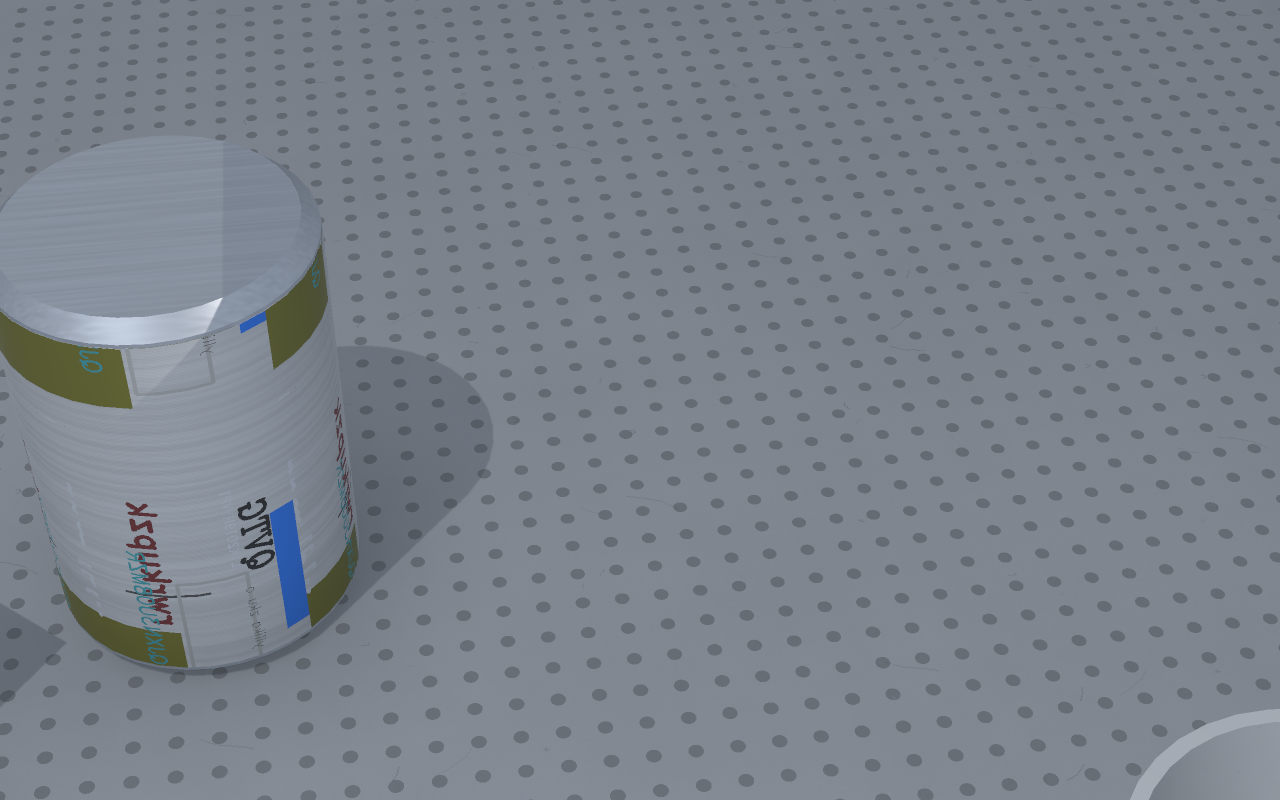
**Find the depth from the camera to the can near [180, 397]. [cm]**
41.6

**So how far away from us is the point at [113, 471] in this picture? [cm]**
43.0

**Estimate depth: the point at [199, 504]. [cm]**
43.8

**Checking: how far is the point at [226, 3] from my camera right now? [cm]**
70.9

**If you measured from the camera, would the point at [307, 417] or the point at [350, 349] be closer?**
point at [307, 417]

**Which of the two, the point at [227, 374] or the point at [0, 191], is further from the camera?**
point at [0, 191]

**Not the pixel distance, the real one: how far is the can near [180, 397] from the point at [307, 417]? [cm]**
3.6

